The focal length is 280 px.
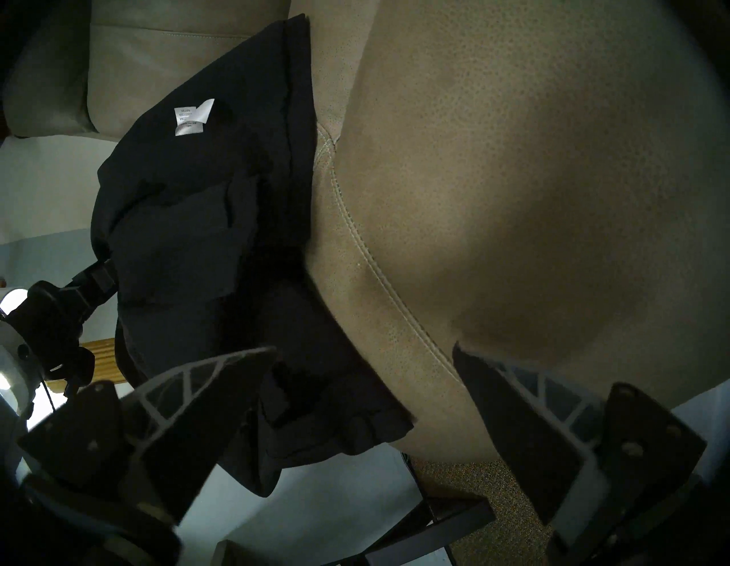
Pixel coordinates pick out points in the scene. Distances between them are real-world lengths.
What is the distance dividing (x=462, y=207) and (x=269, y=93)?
18.3 centimetres

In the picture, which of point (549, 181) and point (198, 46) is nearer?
point (549, 181)

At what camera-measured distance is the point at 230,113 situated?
19.8 cm

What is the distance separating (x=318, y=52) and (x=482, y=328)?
23.1 centimetres

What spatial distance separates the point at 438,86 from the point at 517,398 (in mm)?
111

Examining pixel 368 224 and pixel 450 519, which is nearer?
pixel 368 224

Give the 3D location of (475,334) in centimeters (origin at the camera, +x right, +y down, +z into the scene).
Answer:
(5.2, 2.6, 12.4)

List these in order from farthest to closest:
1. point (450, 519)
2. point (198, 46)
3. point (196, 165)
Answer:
1. point (450, 519)
2. point (198, 46)
3. point (196, 165)

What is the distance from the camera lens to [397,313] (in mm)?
157

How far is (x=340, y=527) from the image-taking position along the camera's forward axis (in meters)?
0.848

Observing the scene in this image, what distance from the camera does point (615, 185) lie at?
0.066m

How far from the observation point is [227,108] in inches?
7.81

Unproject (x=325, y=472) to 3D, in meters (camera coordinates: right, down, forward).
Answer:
(-0.131, 0.714, 0.944)

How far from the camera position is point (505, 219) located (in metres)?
0.095

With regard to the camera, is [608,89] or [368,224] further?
[368,224]

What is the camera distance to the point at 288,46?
201 millimetres

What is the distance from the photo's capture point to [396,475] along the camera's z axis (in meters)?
1.014

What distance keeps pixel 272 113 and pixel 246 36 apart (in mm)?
267

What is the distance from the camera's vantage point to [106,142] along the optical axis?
861mm

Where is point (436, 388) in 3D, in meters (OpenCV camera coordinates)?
(0.043, 0.063, 0.153)

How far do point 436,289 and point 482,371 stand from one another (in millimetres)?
49

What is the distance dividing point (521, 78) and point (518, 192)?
36 millimetres

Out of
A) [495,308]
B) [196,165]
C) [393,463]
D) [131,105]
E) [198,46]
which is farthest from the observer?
[393,463]
